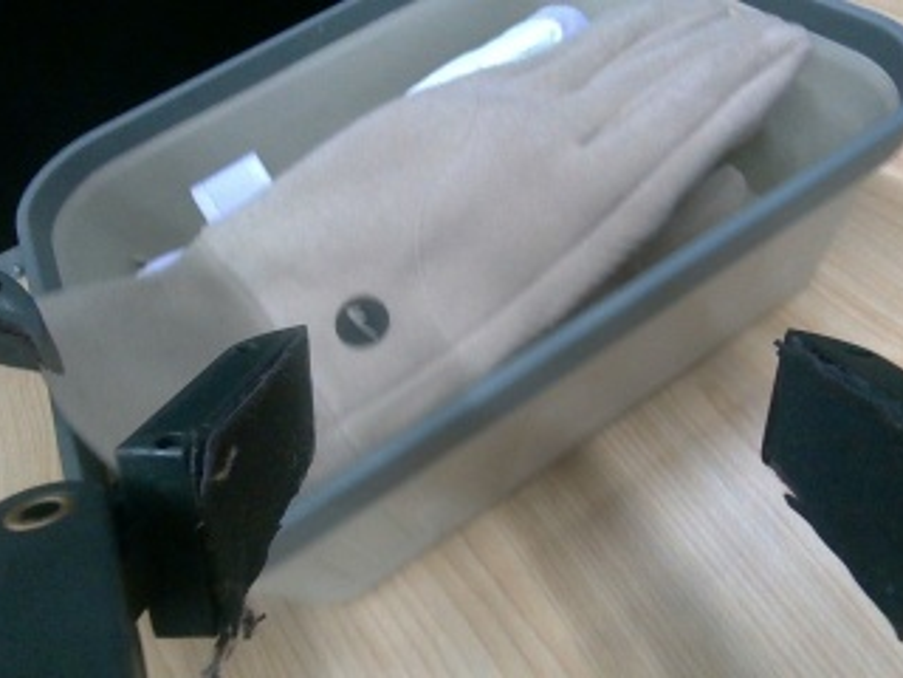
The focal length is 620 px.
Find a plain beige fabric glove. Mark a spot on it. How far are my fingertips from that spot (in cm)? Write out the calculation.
Where the fingertips would meet: at (527, 374), depth ≈ 11.2 cm
Plain beige fabric glove: at (461, 216), depth ≈ 16.8 cm
Ahead = object depth − fingertip depth = 16.8 − 11.2 = 5.6 cm
Right of the fingertips ≈ -1.4 cm
Down from the fingertips ≈ -4.0 cm
Straight-line distance = √(ahead² + right² + down²) = √(5.6² + (-1.4)² + (-4.0)²) = 7.0 cm
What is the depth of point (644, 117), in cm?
16.8
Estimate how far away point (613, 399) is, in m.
0.204
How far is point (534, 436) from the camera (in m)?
0.186
